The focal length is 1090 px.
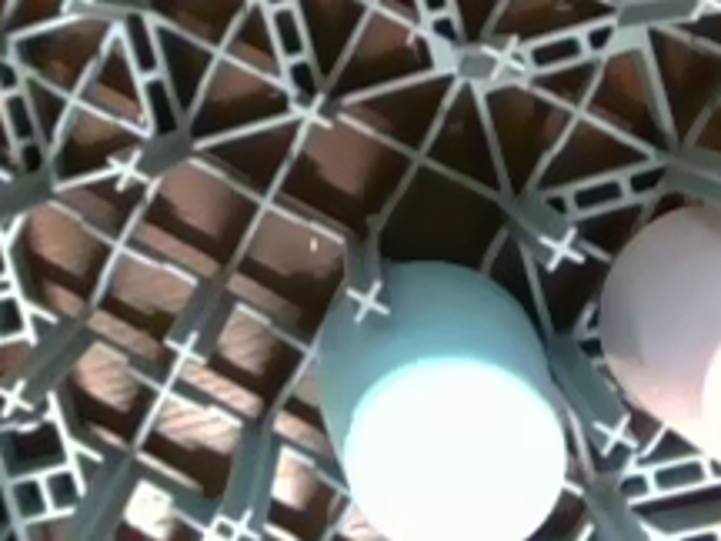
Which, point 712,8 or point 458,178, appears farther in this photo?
point 458,178

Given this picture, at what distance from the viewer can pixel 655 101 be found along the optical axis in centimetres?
36.9

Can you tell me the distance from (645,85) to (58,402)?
0.23 m

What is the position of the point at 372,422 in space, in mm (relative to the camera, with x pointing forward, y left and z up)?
(295, -2, -39)

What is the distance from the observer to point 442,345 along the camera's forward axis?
0.30m

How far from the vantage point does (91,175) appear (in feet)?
1.22

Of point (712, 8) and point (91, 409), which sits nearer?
point (712, 8)

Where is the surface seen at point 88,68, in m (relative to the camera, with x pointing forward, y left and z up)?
(0.363, 0.094, 0.070)

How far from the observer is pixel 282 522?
0.41 metres

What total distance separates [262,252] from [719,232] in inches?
5.88

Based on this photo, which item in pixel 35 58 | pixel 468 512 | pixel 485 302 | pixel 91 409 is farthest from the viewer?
pixel 91 409

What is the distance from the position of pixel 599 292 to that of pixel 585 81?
0.07 meters

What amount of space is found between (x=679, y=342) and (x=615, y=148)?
0.09m

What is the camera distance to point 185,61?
371 millimetres

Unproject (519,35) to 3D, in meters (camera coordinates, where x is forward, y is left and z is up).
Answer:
(0.371, -0.052, 0.080)

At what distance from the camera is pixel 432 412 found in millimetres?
293

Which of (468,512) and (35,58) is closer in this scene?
(468,512)

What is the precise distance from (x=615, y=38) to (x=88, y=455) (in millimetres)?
235

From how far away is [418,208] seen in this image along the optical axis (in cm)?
38.3

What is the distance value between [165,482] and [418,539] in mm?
132

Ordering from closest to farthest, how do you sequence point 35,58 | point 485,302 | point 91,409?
point 485,302, point 35,58, point 91,409

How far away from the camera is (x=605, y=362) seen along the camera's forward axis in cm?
38.8

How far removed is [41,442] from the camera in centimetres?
39.6
